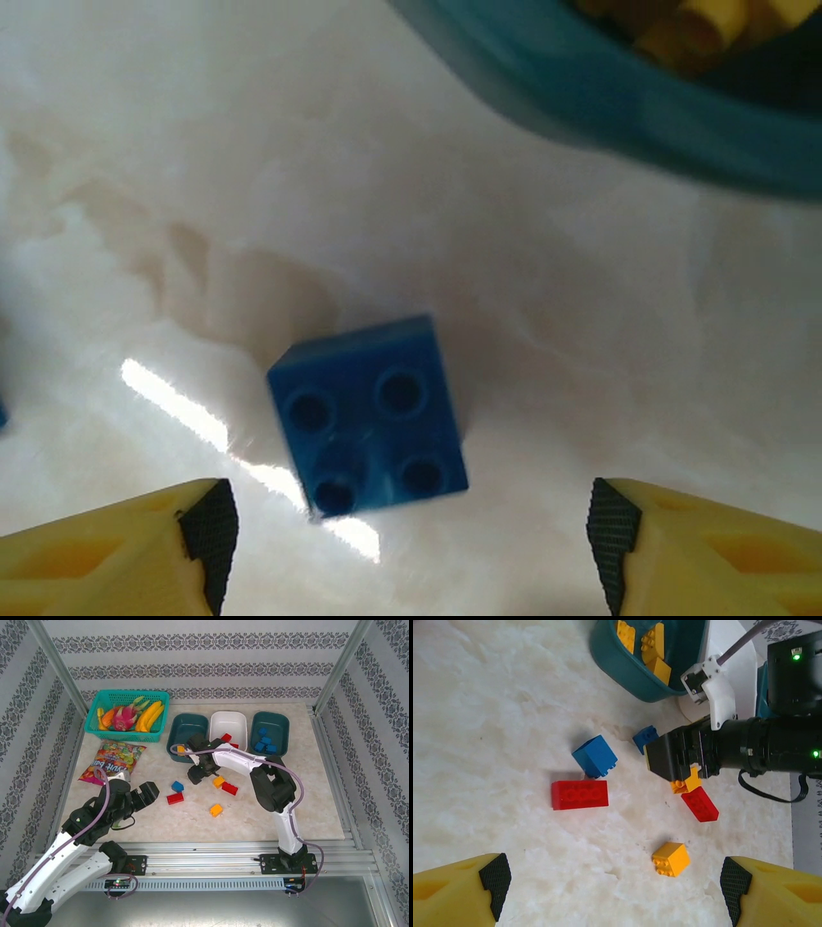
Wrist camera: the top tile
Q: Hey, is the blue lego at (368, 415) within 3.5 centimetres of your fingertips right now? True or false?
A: true
